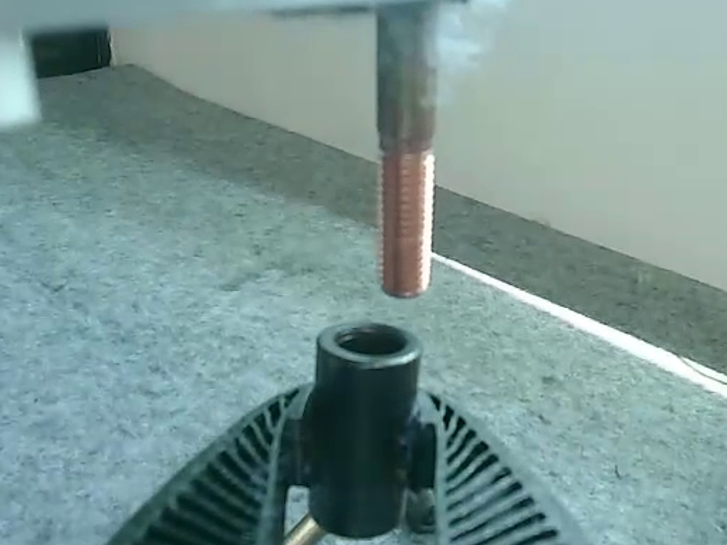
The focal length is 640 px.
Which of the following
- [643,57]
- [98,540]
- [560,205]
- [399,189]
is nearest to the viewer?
[399,189]

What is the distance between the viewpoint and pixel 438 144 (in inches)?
20.84

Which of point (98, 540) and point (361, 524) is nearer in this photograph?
point (361, 524)

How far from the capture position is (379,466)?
114mm

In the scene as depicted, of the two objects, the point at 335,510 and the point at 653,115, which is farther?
the point at 653,115

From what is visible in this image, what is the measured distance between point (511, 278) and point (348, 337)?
1.053ft

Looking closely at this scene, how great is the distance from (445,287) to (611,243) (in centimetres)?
15.2

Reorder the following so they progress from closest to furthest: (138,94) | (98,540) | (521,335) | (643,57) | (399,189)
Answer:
(399,189) < (98,540) < (521,335) < (643,57) < (138,94)

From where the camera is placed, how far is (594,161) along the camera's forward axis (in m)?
0.46

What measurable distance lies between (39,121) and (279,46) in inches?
8.64

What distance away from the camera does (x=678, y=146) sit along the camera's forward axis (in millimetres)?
419

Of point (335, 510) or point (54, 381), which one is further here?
point (54, 381)

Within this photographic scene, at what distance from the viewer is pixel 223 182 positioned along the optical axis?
50.9 centimetres

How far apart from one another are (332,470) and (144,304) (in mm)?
274

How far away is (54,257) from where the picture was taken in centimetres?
39.6

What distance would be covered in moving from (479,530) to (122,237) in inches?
15.08

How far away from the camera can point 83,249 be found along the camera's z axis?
0.41 metres

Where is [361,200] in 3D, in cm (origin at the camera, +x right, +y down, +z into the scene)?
(-0.2, -5.6, 50.2)

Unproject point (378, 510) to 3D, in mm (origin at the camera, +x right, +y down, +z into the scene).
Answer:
(3, 44, 117)

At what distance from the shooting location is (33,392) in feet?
0.98

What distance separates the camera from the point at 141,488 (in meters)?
0.26

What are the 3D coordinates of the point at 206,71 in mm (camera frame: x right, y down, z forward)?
(-158, -203, 662)

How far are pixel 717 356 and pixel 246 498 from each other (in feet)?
1.17
